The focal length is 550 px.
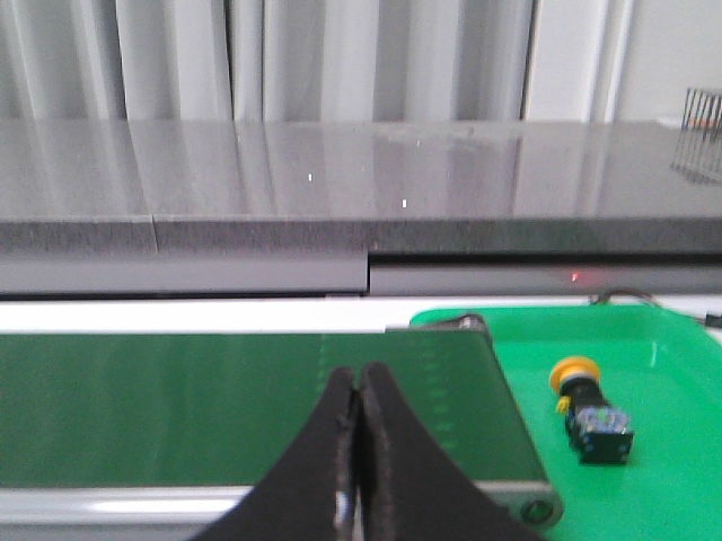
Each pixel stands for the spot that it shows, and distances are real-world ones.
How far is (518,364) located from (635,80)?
2.748 ft

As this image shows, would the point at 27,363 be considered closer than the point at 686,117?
Yes

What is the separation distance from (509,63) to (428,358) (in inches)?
34.46

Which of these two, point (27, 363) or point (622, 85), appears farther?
point (622, 85)

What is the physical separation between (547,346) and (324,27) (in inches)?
33.63

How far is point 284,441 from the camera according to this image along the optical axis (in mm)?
305

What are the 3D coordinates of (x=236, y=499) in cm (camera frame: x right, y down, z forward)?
(-5.9, 11.9, 27.4)

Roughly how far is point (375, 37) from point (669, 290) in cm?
72.3

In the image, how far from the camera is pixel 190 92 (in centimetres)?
112.8

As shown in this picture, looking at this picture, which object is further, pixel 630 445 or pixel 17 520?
pixel 630 445

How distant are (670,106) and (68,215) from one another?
108.2 centimetres

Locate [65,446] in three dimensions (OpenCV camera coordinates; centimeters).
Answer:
(-15.6, 10.2, 30.1)

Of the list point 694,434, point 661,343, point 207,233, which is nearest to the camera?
point 694,434

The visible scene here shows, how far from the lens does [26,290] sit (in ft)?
1.970

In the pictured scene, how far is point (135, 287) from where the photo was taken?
0.601m

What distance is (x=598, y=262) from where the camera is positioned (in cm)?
60.2

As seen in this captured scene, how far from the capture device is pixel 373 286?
0.608 meters

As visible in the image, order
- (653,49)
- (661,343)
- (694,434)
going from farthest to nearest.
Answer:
(653,49) → (661,343) → (694,434)

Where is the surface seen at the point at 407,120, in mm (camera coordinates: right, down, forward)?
(106, -289, 1167)

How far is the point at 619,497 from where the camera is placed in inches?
13.79

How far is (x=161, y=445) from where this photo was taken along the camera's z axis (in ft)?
0.989

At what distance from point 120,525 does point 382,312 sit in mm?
338

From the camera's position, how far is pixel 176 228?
0.560 metres
